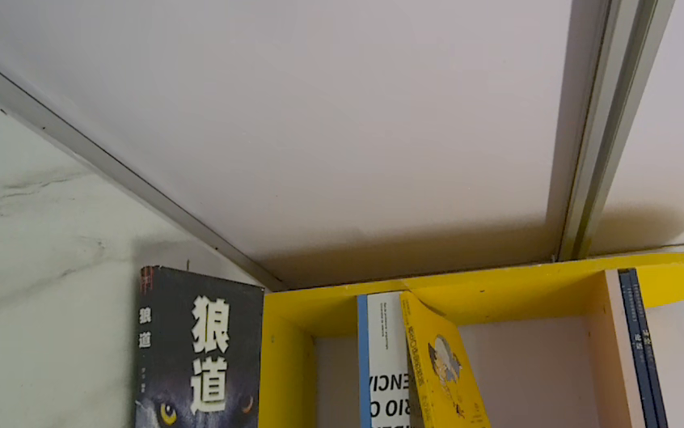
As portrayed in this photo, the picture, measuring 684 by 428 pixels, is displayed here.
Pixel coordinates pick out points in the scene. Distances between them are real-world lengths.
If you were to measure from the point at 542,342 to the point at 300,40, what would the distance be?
0.549m

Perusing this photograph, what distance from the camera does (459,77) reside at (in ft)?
1.283

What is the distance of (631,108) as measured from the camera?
0.368 meters

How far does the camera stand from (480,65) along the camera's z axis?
379 millimetres

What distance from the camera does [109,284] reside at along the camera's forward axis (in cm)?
42.5

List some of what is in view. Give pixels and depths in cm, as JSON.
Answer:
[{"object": "white book", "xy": [390, 415], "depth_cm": 56.4}]

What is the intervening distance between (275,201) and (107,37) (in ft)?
0.809

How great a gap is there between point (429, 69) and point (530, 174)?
0.638ft

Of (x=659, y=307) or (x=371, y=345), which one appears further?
(x=659, y=307)

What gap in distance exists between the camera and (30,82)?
0.398 m

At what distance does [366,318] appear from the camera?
609 millimetres

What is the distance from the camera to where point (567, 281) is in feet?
1.926

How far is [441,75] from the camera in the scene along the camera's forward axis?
1.276 ft

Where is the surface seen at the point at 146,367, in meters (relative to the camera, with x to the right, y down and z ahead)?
(-0.147, 0.110, 0.420)

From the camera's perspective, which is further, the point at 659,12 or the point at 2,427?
the point at 2,427

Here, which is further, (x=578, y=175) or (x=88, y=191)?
(x=578, y=175)

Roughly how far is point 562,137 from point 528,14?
0.511ft

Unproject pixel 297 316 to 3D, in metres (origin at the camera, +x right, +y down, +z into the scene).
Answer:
(-0.057, 0.127, 0.715)
